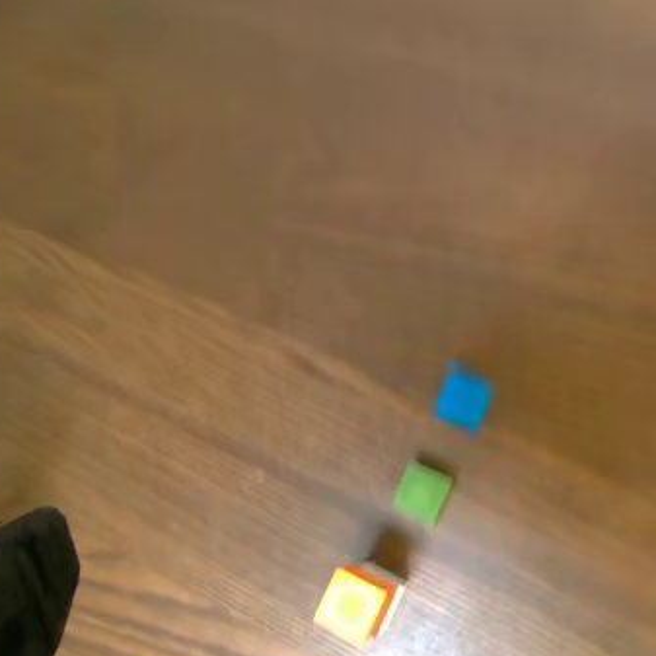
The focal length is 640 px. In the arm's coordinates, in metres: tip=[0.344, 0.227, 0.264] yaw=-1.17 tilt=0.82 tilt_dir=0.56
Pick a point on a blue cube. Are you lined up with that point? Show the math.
Blue cube: pixel (464, 400)
Spot straight below the gripper: (456, 554)
Offset right in the picture ≈ 0.007 m
Offset up in the picture ≈ 0.084 m
Picture right, in the arm's axes = (cos(yaw), sin(yaw)) = (cos(-1.17), sin(-1.17)) = (0.390, -0.921)
Picture up, in the arm's axes = (-sin(yaw), cos(yaw)) = (0.921, 0.390)
Move = offset right * picture right + offset up * picture up = 0.007 * (0.390, -0.921) + 0.084 * (0.921, 0.390) = (0.080, 0.026) m
Goal = tip + move = (0.344, 0.227) + (0.080, 0.026) = (0.424, 0.253) m
Length of the move = sqrt(0.080^2 + 0.026^2) = 0.084 m
Lined up (within 0.02 m)? 0.084 >= 0.02, so no
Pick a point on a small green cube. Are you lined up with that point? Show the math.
Small green cube: pixel (425, 487)
Spot straight below the gripper: (456, 554)
Offset right in the picture ≈ -0.015 m
Offset up in the picture ≈ 0.034 m
Picture right, in the arm's axes = (cos(yaw), sin(yaw)) = (cos(-1.17), sin(-1.17)) = (0.390, -0.921)
Picture up, in the arm's axes = (-sin(yaw), cos(yaw)) = (0.921, 0.390)
Move = offset right * picture right + offset up * picture up = -0.015 * (0.390, -0.921) + 0.034 * (0.921, 0.390) = (0.025, 0.027) m
Goal = tip + move = (0.344, 0.227) + (0.025, 0.027) = (0.369, 0.254) m
Length of the move = sqrt(0.025^2 + 0.027^2) = 0.037 m
Lined up (within 0.02 m)? 0.037 >= 0.02, so no
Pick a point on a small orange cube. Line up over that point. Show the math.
Small orange cube: pixel (364, 590)
Spot straight below the gripper: (456, 554)
Offset right in the picture ≈ -0.037 m
Offset up in the picture ≈ -0.017 m
Picture right, in the arm's axes = (cos(yaw), sin(yaw)) = (cos(-1.17), sin(-1.17)) = (0.390, -0.921)
Picture up, in the arm's axes = (-sin(yaw), cos(yaw)) = (0.921, 0.390)
Move = offset right * picture right + offset up * picture up = -0.037 * (0.390, -0.921) + (-0.017) * (0.921, 0.390) = (-0.030, 0.027) m
Goal = tip + move = (0.344, 0.227) + (-0.030, 0.027) = (0.314, 0.254) m
Length of the move = sqrt((-0.030)^2 + 0.027^2) = 0.040 m
Lined up before moving (within 0.02 m)? 0.040 >= 0.02, so no
